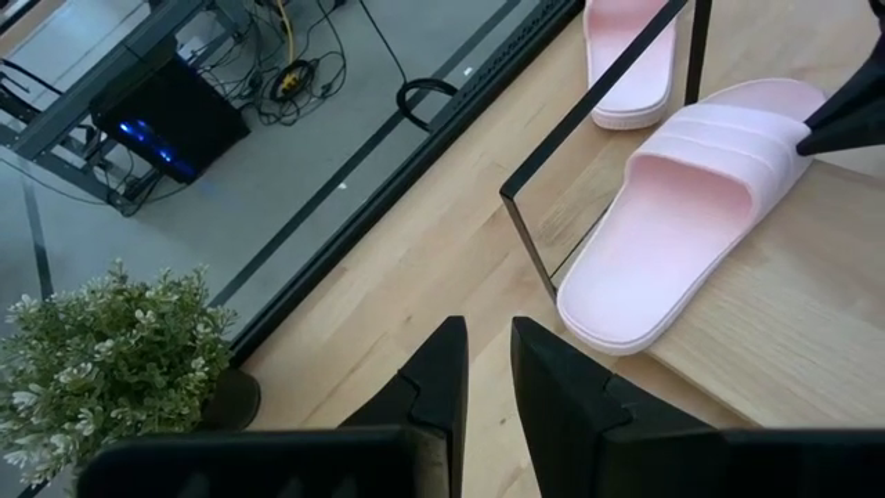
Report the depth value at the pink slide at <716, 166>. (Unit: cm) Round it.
The pink slide at <716, 166> sits about 29 cm away.

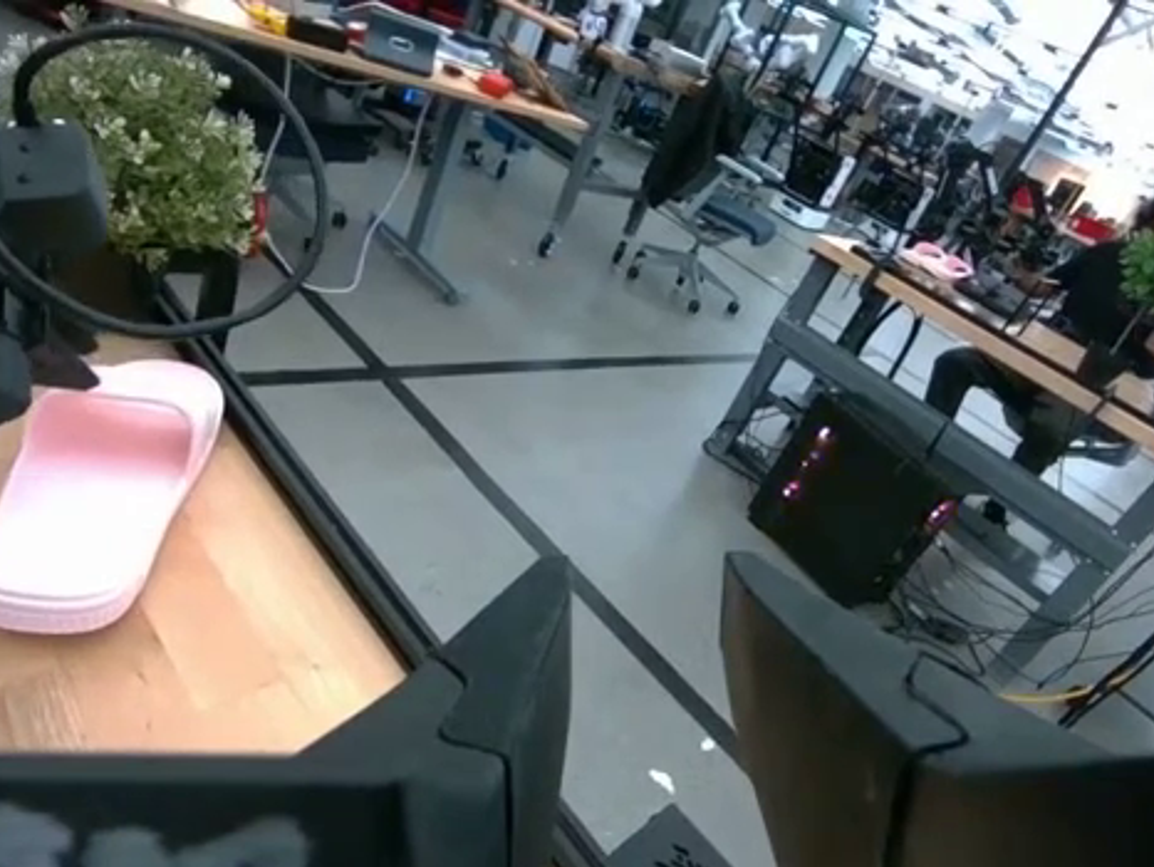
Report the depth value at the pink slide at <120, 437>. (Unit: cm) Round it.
The pink slide at <120, 437> sits about 48 cm away.

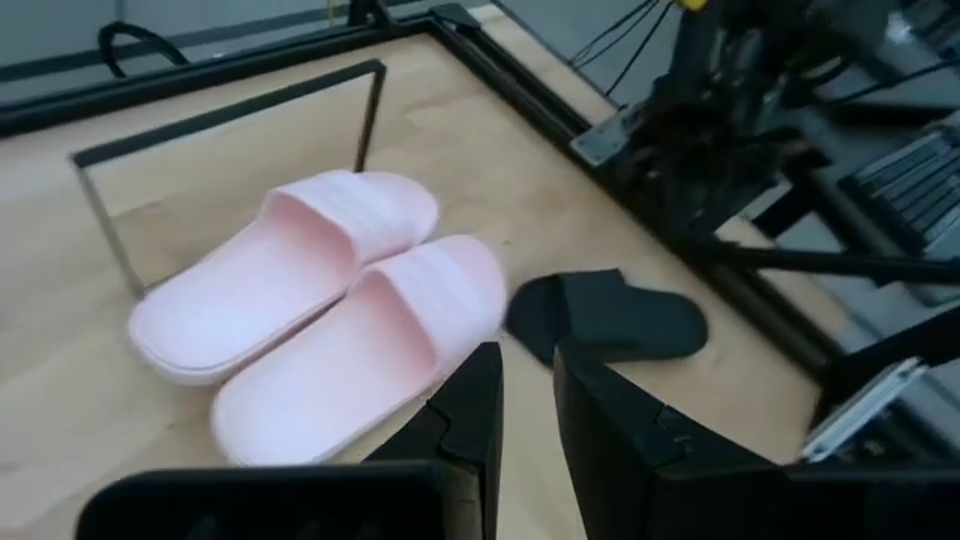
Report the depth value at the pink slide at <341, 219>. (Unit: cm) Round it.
The pink slide at <341, 219> sits about 35 cm away.

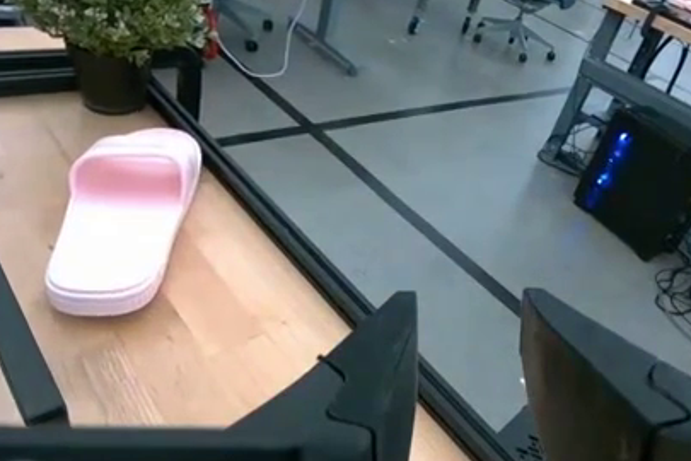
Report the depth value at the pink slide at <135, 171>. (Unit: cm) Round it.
The pink slide at <135, 171> sits about 48 cm away.

